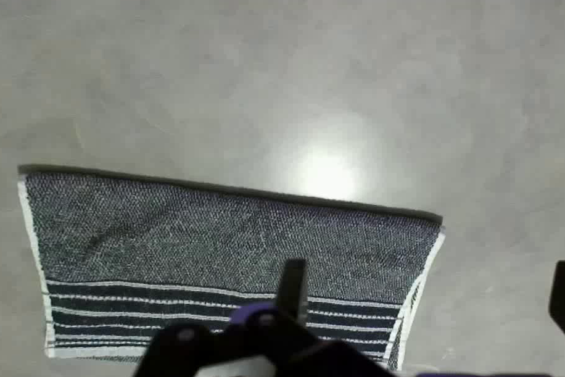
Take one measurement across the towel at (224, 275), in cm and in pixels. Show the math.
Actual span ≈ 41.8 cm
Edges: (35, 260), (420, 292)
Span in the image = √((420 − 35)² + (292 − 260)²) = 386 px
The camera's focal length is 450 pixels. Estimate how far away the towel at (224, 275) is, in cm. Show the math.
Distance = focal length × actual span ÷ span in the image = 450 × 41.8 ÷ 386 = 48.7 cm
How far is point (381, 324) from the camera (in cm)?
56.4
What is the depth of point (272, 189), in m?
0.463
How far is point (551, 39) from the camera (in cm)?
42.1
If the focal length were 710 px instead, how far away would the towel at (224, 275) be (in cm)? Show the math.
Distance = focal length × actual span ÷ span in the image = 710 × 41.8 ÷ 386 = 76.9 cm
